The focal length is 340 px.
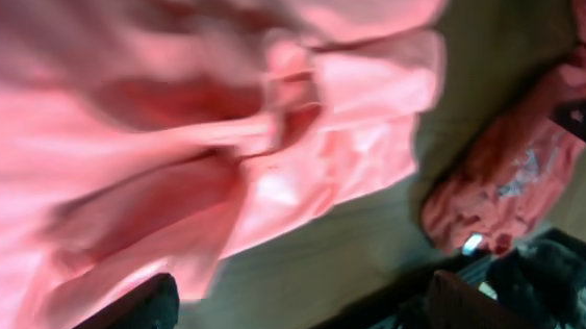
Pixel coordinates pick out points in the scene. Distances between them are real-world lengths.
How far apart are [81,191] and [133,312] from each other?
10.5cm

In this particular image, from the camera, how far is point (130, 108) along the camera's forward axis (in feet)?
0.490

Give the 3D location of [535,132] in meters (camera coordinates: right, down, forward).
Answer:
(0.267, -0.035, 0.362)

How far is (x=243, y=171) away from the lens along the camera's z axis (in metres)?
0.185

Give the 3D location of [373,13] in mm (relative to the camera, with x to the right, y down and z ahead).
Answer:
(53, -101, 224)

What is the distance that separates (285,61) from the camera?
0.572ft

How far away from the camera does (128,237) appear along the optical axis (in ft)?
0.531

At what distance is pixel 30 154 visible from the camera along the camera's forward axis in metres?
0.137

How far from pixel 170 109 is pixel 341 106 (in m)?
0.123

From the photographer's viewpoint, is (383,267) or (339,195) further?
(383,267)

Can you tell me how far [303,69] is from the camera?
18.6 centimetres

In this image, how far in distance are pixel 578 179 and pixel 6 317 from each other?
895mm

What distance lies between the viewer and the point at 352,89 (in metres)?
0.230

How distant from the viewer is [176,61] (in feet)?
0.497

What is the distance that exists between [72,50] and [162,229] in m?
0.086

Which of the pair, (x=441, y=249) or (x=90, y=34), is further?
(x=441, y=249)

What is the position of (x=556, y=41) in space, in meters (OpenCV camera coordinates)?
(0.323, -0.151, 0.403)

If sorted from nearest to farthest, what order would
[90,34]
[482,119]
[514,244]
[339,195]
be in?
[90,34], [339,195], [482,119], [514,244]

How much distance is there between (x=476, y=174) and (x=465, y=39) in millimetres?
142

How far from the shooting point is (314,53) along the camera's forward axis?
19.8 cm

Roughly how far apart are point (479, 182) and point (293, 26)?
0.272m

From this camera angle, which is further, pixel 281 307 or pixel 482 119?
pixel 482 119

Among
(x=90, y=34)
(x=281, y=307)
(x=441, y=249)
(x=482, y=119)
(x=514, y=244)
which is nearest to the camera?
(x=90, y=34)
